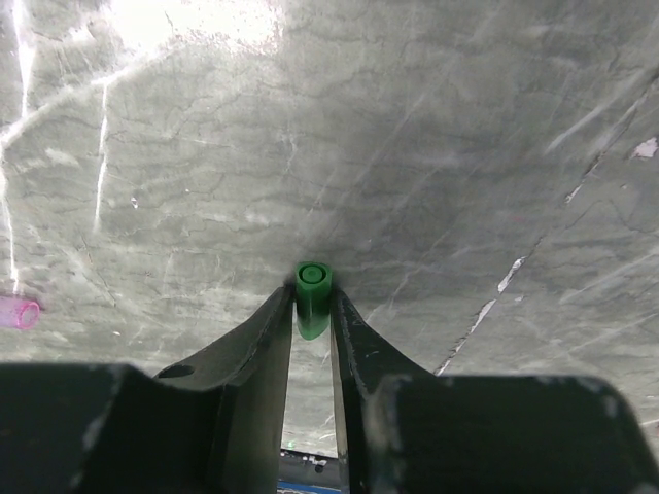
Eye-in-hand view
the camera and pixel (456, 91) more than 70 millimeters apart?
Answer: Yes
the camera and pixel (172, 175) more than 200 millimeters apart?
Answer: No
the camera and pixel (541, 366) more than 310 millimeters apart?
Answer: No
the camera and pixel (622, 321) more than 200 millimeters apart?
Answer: No
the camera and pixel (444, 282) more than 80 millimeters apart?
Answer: Yes
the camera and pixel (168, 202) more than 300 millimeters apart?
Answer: No
